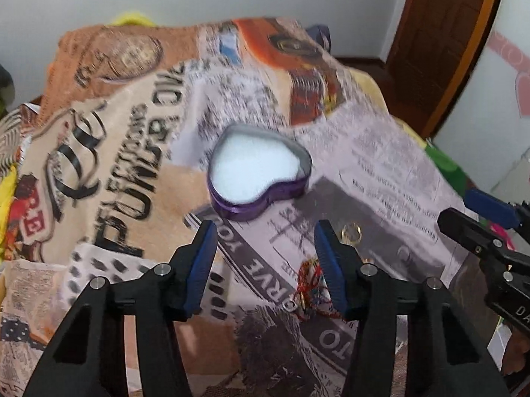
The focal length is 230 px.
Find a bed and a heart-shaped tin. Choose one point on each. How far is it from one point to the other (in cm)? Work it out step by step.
Bed: at (375, 166), depth ≈ 25.6 cm
Heart-shaped tin: at (259, 176), depth ≈ 21.0 cm
Offset in the image plane ≈ 13.7 cm
Depth offset = 25.6 − 21.0 = 4.6 cm
Distance = √(offset in the image plane² + depth offset²) = √(13.7² + 4.6²) = 14.5 cm
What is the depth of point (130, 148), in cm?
23.3
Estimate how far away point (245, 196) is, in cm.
19.6
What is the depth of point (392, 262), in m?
0.172
